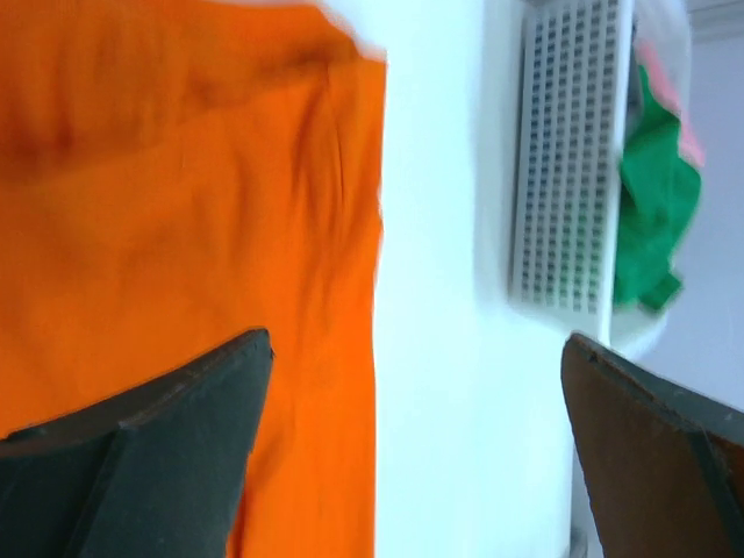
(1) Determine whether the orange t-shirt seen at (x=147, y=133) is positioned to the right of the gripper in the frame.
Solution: no
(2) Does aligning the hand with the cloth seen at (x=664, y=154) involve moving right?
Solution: yes
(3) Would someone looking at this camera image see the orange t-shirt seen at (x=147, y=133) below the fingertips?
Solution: no
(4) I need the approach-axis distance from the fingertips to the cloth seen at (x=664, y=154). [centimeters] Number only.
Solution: 26.4
